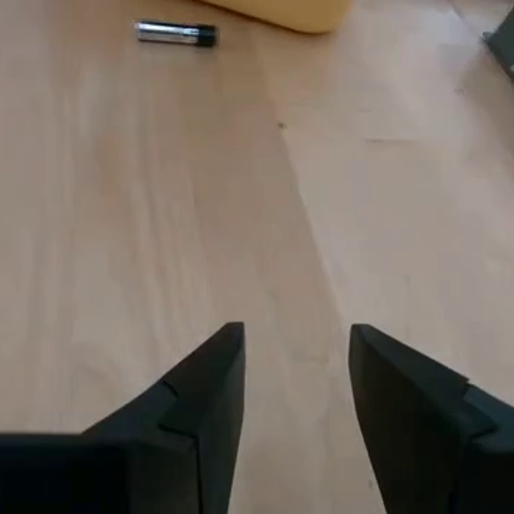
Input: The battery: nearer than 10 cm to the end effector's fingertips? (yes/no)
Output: no
